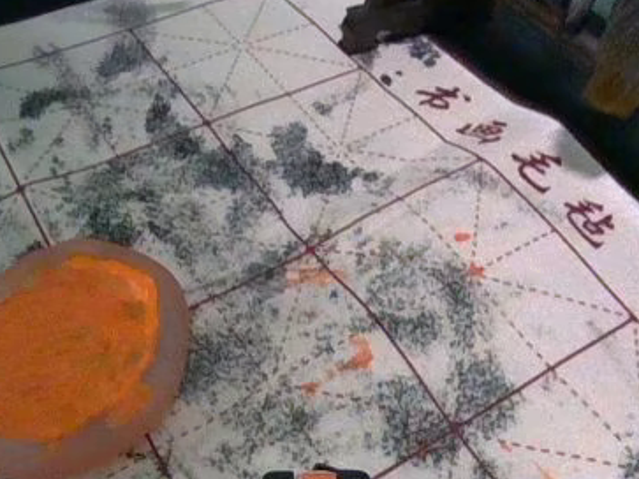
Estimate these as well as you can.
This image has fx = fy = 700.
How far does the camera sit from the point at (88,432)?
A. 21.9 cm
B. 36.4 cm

A

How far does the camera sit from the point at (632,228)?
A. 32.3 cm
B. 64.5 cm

A

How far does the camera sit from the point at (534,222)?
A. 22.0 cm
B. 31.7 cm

B

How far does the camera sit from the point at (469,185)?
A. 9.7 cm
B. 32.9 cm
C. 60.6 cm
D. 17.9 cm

B

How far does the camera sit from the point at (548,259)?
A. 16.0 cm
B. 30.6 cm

B

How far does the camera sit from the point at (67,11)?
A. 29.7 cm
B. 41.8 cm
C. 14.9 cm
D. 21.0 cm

B

